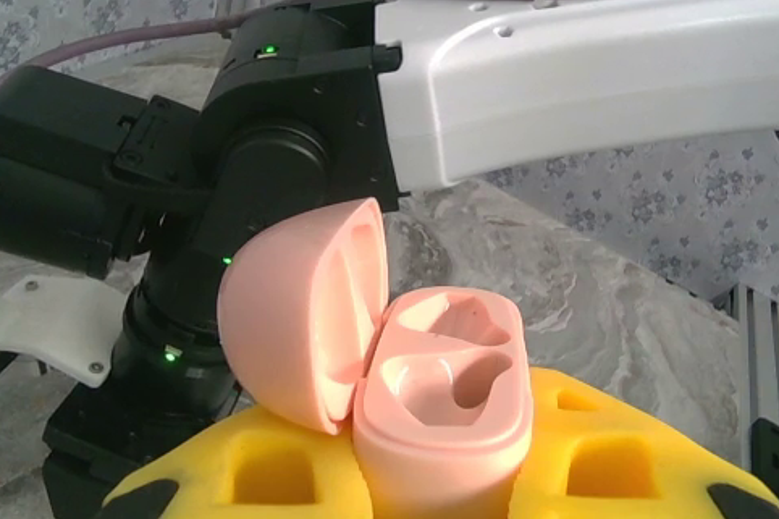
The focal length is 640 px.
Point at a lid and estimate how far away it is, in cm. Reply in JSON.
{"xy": [304, 290], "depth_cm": 6.6}
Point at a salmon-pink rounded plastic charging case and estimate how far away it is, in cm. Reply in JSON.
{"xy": [430, 371], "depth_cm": 7.9}
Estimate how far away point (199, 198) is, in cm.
22.2
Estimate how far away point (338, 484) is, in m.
0.062
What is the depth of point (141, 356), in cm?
26.6
